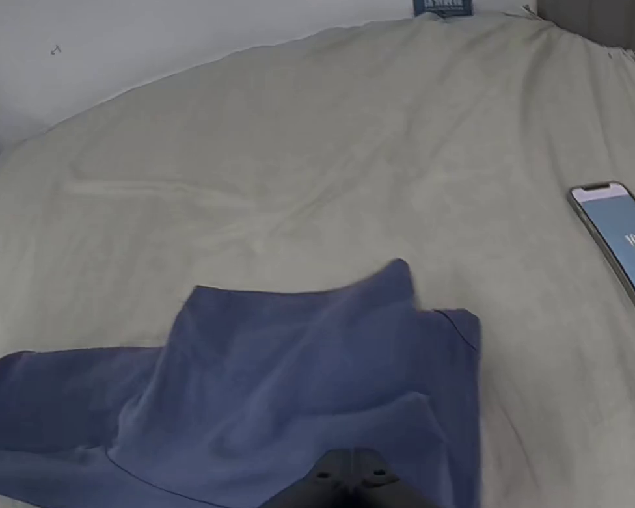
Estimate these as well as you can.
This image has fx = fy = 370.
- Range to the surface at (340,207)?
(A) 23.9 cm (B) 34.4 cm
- (B) 34.4 cm
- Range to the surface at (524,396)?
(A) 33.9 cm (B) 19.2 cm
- (B) 19.2 cm
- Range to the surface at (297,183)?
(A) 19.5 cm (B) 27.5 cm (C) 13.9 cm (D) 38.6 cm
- (D) 38.6 cm
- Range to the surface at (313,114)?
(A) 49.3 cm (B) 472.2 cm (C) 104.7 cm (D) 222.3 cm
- (A) 49.3 cm
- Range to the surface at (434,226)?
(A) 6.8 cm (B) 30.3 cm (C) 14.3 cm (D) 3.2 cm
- (B) 30.3 cm
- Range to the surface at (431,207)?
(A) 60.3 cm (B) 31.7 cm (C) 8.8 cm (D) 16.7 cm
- (B) 31.7 cm
